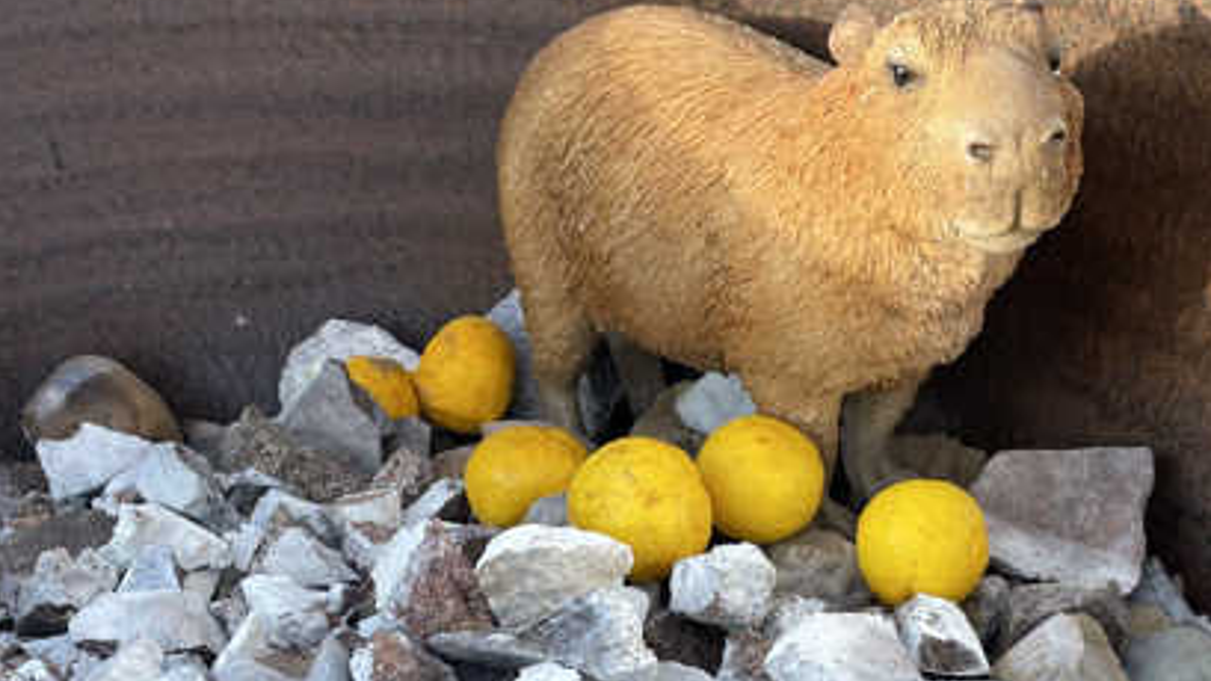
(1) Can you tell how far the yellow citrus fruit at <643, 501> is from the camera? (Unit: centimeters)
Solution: around 100.6 cm
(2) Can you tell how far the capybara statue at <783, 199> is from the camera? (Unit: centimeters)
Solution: around 103.6 cm
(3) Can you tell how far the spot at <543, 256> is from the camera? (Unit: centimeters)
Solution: around 113.7 cm
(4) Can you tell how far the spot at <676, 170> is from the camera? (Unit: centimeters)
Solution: around 106.8 cm
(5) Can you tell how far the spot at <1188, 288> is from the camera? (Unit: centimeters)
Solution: around 107.2 cm
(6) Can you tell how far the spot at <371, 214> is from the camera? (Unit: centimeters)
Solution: around 125.8 cm
